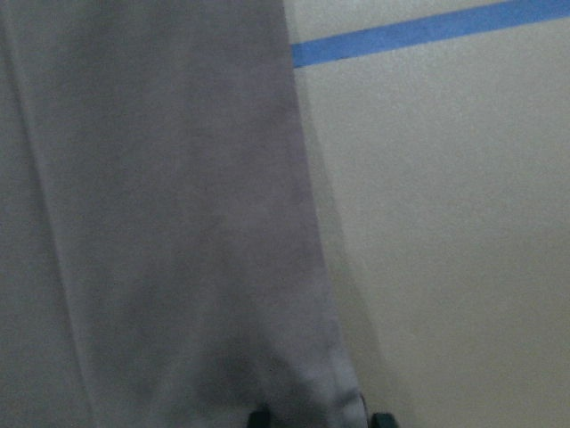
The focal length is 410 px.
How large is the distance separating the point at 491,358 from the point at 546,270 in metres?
0.037

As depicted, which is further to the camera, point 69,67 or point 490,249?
point 69,67

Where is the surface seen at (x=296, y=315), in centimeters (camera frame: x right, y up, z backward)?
(0.4, -3.9, -15.7)

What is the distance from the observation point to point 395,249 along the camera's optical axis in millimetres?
154

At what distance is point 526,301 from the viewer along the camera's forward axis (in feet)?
0.477

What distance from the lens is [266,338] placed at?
0.157 m

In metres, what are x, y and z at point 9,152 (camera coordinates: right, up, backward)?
(-0.120, 0.026, -0.178)

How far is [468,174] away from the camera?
0.496ft

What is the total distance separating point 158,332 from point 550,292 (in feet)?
0.486

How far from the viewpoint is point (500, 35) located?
152mm

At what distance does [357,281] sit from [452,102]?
7.5cm

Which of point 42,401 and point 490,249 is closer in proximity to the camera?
point 490,249

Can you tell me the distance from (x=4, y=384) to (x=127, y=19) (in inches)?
6.43

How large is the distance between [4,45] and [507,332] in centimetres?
23.2

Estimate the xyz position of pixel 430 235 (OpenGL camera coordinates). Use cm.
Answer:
(5.3, -0.9, -15.2)

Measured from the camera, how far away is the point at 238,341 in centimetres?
16.0

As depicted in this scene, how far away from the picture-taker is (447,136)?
153 millimetres

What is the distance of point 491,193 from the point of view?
149 mm

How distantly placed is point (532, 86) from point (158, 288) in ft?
0.529

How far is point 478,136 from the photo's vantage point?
151 mm

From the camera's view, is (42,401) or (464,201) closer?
(464,201)
